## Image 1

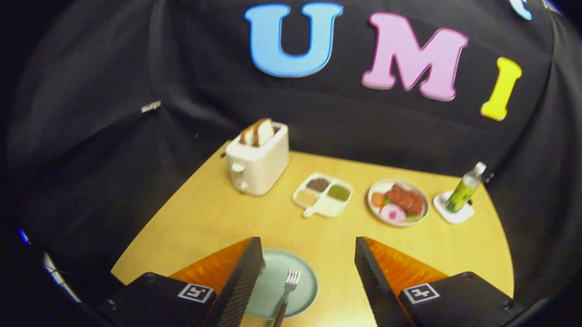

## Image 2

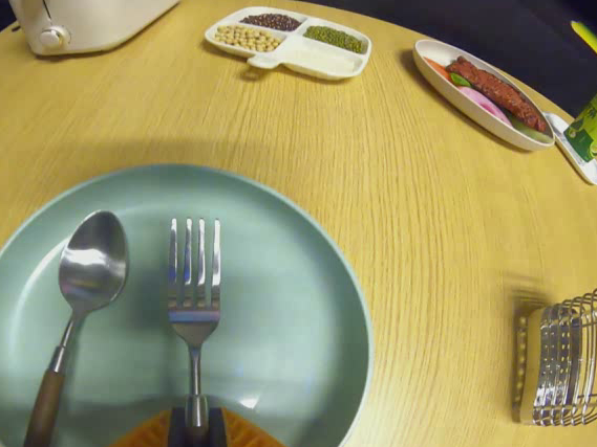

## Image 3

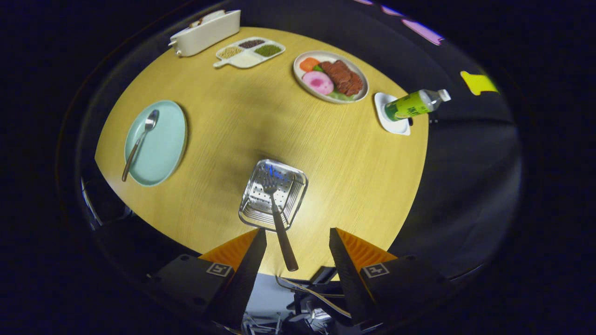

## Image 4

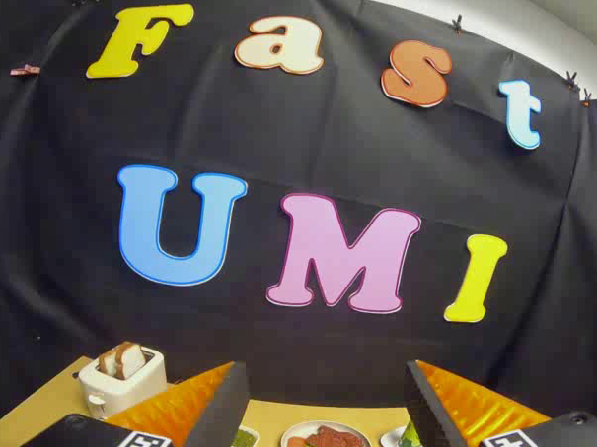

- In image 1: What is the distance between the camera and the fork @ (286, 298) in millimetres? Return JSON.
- {"answer_mm": 359}
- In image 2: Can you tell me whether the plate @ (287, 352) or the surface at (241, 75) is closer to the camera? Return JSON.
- {"answer": "plate @ (287, 352)"}
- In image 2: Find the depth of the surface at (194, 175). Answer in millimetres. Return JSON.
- {"answer_mm": 189}
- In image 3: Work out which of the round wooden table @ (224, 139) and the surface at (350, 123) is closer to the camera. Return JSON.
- {"answer": "round wooden table @ (224, 139)"}
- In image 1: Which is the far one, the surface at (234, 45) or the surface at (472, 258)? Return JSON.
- {"answer": "surface at (234, 45)"}
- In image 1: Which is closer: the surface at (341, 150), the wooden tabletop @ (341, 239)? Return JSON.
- {"answer": "wooden tabletop @ (341, 239)"}
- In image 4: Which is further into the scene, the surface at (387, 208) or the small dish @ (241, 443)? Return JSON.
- {"answer": "surface at (387, 208)"}
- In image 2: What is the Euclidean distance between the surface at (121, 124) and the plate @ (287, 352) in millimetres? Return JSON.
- {"answer_mm": 226}
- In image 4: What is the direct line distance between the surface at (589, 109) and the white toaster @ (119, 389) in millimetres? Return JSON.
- {"answer_mm": 1600}
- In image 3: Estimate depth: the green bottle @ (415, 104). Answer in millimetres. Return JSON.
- {"answer_mm": 230}
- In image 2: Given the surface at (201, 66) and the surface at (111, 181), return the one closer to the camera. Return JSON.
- {"answer": "surface at (111, 181)"}
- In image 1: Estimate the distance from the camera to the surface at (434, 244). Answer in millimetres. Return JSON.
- {"answer_mm": 432}
